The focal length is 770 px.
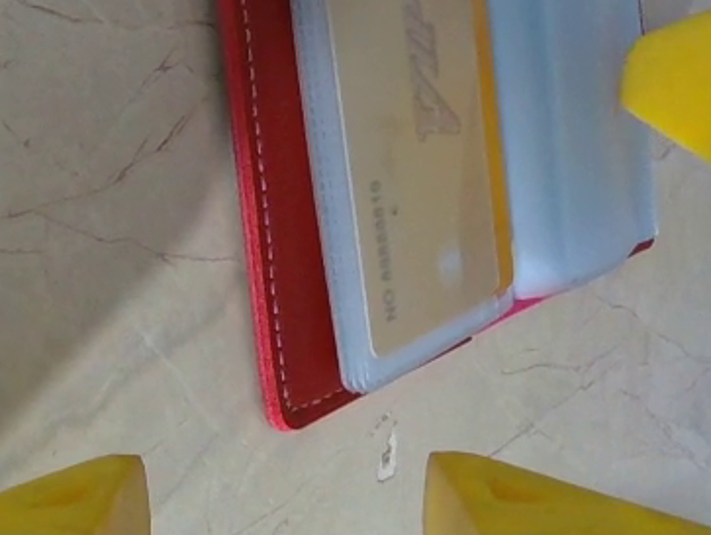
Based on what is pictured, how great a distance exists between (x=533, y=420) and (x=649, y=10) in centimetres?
14.0

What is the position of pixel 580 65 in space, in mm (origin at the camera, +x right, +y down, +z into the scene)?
(54, -48, 186)

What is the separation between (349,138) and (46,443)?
0.216 feet

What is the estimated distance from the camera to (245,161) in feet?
0.398

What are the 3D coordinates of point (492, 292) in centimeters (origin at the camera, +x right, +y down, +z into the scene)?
(2.8, 0.5, 16.4)

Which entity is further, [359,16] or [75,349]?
[359,16]

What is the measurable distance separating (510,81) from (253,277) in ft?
0.252

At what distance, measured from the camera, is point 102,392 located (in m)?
0.109

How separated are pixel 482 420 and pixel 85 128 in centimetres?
11.8

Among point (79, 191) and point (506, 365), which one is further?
point (506, 365)

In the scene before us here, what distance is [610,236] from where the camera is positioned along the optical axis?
0.661 feet

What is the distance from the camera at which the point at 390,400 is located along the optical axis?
0.159m

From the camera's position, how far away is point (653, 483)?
26.1 cm

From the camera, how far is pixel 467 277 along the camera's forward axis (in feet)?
0.512

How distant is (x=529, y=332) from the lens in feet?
0.654

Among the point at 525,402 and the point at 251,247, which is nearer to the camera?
the point at 251,247

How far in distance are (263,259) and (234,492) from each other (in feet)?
0.128

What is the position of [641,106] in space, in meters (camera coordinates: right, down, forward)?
(0.060, -0.034, 0.165)

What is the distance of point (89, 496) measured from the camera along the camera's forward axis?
0.077 metres

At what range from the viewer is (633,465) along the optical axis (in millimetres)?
249

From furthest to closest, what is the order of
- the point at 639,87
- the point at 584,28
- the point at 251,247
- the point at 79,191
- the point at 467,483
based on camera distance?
the point at 584,28
the point at 639,87
the point at 251,247
the point at 79,191
the point at 467,483

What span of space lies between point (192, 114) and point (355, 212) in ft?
0.103

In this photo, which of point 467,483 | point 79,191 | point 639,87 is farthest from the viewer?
point 639,87
